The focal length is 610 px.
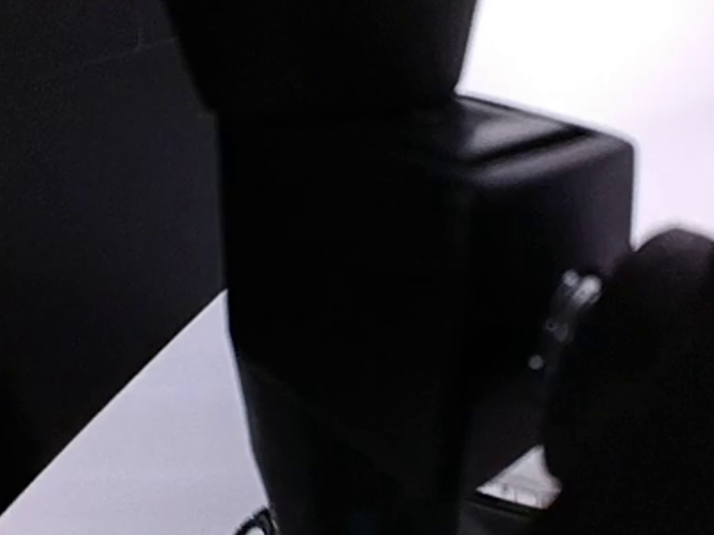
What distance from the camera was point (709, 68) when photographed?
349 mm

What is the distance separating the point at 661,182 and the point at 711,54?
0.357ft

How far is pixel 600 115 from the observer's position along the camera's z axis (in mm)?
426

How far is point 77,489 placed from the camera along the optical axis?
2.048ft

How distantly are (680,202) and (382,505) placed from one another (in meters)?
0.434

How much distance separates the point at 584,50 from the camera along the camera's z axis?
1.344 ft

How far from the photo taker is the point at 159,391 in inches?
27.16

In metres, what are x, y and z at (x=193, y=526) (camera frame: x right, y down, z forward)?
(-0.206, 0.320, 0.691)

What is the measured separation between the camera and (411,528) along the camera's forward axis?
60 millimetres

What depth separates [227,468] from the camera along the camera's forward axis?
28.50 inches

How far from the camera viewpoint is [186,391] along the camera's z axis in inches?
27.86

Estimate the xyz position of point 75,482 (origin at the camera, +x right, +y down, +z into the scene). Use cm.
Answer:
(-32.9, 24.6, 62.5)

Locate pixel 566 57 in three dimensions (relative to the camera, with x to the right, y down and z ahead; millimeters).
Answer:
(157, -160, 425)

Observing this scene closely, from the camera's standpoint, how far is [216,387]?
728 millimetres

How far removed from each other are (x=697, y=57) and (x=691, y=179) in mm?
92
